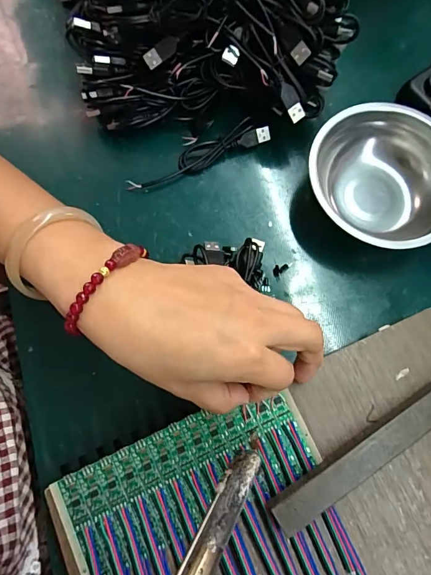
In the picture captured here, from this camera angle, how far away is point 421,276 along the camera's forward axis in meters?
0.317

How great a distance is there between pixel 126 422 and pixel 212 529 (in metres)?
0.123

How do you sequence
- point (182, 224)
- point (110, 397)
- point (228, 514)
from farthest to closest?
1. point (182, 224)
2. point (110, 397)
3. point (228, 514)

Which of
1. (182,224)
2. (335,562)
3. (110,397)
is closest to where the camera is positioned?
(335,562)

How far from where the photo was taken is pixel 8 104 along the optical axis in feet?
1.168

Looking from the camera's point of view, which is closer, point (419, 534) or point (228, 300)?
point (228, 300)

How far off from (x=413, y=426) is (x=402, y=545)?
0.076 metres

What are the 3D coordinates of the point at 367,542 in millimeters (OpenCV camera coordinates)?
(98, 163, 231)

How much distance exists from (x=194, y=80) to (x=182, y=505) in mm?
340

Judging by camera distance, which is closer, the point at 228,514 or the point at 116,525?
the point at 228,514

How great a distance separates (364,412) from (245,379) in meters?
0.112

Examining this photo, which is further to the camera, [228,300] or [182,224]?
[182,224]

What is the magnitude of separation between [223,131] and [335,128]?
0.319 feet

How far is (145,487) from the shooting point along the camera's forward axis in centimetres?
23.7

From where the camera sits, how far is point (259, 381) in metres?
0.200

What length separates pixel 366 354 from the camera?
26.6 cm

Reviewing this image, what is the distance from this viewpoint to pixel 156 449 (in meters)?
0.243

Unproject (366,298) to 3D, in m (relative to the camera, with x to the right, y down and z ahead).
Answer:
(0.128, 0.010, 0.313)

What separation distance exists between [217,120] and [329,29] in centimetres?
11.5

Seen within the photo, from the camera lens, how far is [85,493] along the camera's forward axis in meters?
0.235

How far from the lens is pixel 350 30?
31.2cm

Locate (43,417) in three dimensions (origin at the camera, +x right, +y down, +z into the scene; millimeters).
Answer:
(-129, 98, 281)

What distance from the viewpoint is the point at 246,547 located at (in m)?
0.229
